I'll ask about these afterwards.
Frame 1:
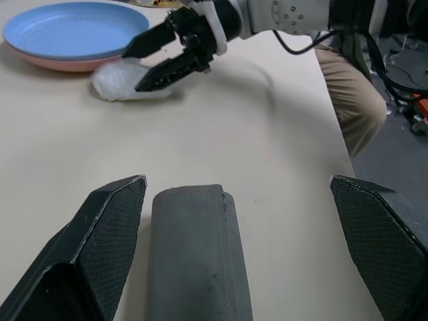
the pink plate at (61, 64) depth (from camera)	0.324 metres.
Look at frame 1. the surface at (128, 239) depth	0.082 metres.
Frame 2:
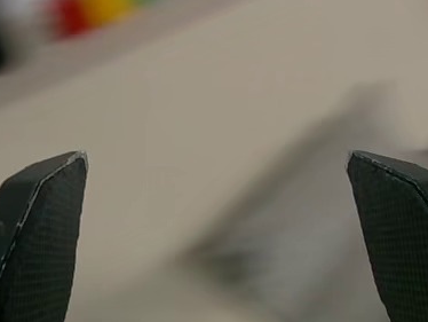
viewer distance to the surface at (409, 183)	0.082 metres.
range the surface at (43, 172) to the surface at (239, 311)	0.172 metres.
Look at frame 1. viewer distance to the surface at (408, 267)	0.061 metres.
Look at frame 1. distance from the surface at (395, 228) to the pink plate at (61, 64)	0.373 metres.
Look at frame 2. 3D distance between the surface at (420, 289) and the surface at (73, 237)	0.063 metres.
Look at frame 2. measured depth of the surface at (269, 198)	0.270 metres.
